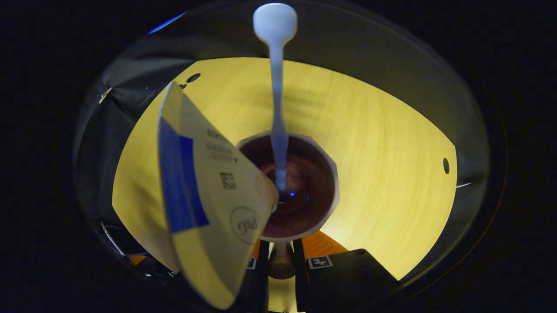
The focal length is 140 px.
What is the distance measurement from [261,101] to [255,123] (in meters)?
0.062

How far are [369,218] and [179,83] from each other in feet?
2.144

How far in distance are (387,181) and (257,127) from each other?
0.266 metres

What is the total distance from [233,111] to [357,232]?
344 mm

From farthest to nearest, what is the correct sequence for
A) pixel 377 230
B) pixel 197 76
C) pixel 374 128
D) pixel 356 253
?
pixel 197 76 → pixel 374 128 → pixel 377 230 → pixel 356 253

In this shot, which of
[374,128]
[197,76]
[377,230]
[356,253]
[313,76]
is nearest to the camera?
[356,253]

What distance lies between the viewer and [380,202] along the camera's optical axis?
18.9cm

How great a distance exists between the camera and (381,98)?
0.248 metres

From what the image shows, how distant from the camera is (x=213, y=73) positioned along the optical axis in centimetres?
30.5

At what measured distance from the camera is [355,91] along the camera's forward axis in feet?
0.837

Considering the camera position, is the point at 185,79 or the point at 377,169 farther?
the point at 185,79

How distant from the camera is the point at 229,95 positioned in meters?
0.271

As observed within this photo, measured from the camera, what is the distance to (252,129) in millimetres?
242

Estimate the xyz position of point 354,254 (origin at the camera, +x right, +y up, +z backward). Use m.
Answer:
(0.050, -0.070, -0.063)

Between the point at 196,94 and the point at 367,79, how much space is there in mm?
442

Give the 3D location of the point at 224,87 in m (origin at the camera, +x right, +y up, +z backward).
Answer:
(-0.134, 0.206, -0.282)

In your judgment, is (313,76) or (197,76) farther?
(197,76)

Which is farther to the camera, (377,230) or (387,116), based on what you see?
(387,116)

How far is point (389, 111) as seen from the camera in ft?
0.780

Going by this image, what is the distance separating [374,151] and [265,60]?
389 millimetres

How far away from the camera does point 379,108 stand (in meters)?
0.241

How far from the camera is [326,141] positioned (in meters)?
0.227

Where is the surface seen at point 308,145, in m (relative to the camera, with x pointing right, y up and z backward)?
(0.021, 0.012, -0.095)
